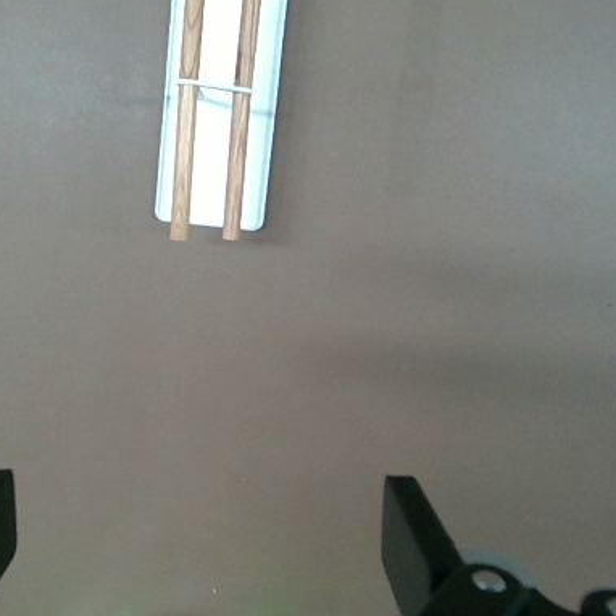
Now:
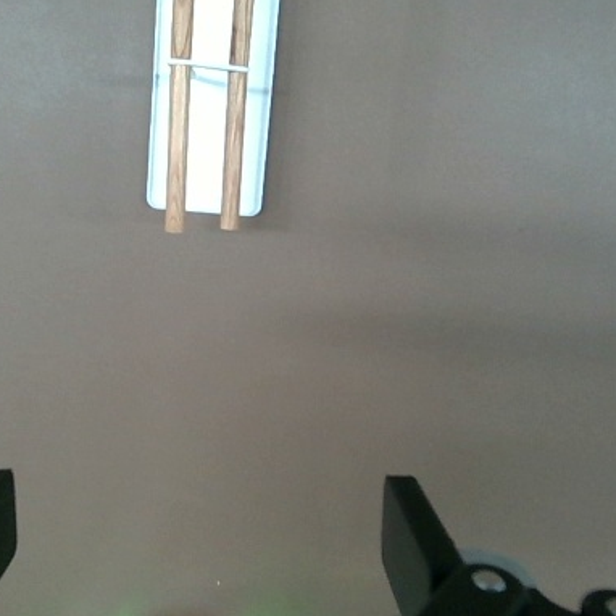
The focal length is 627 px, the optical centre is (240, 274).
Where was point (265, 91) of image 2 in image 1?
[268, 113]
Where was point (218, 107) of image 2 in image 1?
[224, 127]
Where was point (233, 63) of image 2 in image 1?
[237, 85]
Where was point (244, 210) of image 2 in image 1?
[246, 223]
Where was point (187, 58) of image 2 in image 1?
[195, 79]
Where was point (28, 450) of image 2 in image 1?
[31, 455]
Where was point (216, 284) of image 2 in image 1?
[219, 295]
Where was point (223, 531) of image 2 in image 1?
[220, 539]
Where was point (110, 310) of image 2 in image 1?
[117, 318]
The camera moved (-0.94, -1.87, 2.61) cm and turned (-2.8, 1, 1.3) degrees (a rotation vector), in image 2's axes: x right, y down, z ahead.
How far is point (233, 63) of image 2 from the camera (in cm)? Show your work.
In image 1: (237, 85)
Lens distortion: small
With the camera's turn undone = (237, 85) rotated by (2.8, -1, -1.3) degrees = (221, 51)
Disparity in x = 221 - 233 = -12 px
Pixels from centre = 221 - 240 = -19 px
Depth = (focal length * move right - pixels from centre * move ahead) / disparity = (627 * (-0.94) - (-19) * 2.61) / (-12) = (-589.38 - (-49.59)) / (-12) = -539.79 / (-12) = 45.0 cm
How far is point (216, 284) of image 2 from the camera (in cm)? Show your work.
In image 1: (219, 295)
Lens distortion: small
With the camera's turn undone = (219, 295) rotated by (2.8, -1, -1.3) degrees = (208, 265)
Disparity in y = 265 - 284 = -19 px
Pixels from centre = 265 - 274 = -9 px
Depth = (focal length * move down - pixels from centre * move ahead) / disparity = (627 * (-1.87) - (-9) * 2.61) / (-19) = (-1172.49 - (-23.49)) / (-19) = -1149 / (-19) = 60.5 cm
